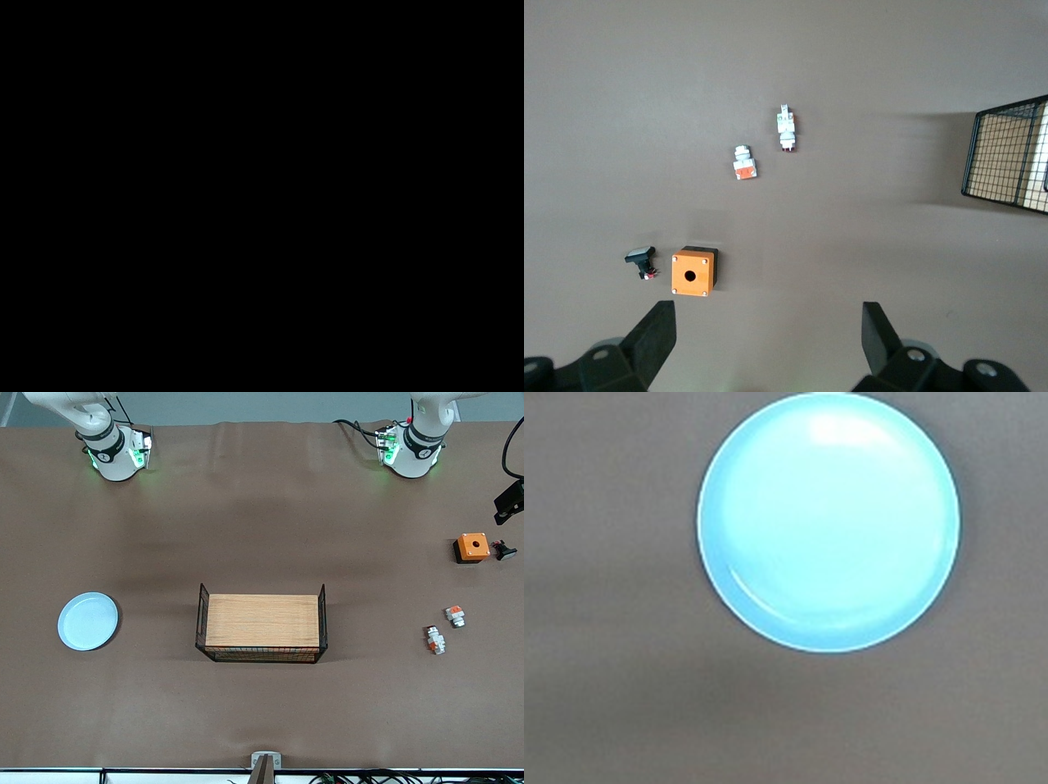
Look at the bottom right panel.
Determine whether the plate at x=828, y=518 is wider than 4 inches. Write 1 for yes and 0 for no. 1
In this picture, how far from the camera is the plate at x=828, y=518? 24.2 inches
